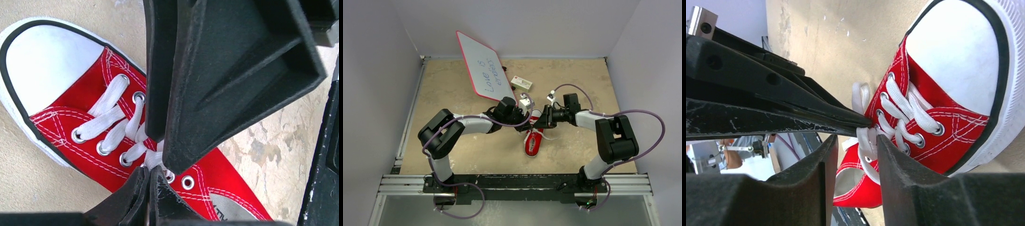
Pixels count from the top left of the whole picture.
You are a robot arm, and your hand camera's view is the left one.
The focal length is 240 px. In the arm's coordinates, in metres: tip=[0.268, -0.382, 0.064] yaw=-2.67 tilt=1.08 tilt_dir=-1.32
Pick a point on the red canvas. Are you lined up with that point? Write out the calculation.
Red canvas: pixel (234, 182)
Where the gripper would land if it went straight down: (150, 172)
Gap right in the picture ≈ 0.069 m
Gap up in the picture ≈ -0.006 m
Picture right, in the arm's axes = (cos(yaw), sin(yaw)) = (cos(-2.67), sin(-2.67)) = (-0.891, -0.454)
Picture up, in the arm's axes = (-sin(yaw), cos(yaw)) = (0.454, -0.891)
Move = gap right × picture right + gap up × picture up = 0.069 × (-0.891, -0.454) + (-0.006) × (0.454, -0.891) = (-0.064, -0.026) m
Goal = tip + move = (0.268, -0.382) + (-0.064, -0.026) = (0.204, -0.408) m
Distance to move = √((-0.064)² + (-0.026)²) = 0.069 m
Lined up (within 0.02 m)? 0.069 ≥ 0.02, so no
